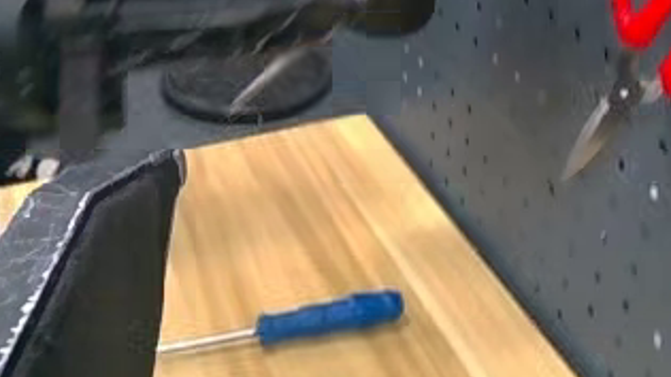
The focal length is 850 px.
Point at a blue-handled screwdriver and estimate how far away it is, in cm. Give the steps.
Pixel: (365, 309)
Edge pixels: (169, 353), (402, 302)
Apparent span = √((402 - 169)² + (353 - 302)²) = 239 px
Actual span ≈ 13.6 cm
Depth = focal length · actual span / apparent span = 850 · 13.6 / 239 = 48.4 cm
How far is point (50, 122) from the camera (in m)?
0.260
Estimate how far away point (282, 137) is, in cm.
68.0
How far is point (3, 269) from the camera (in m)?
0.070
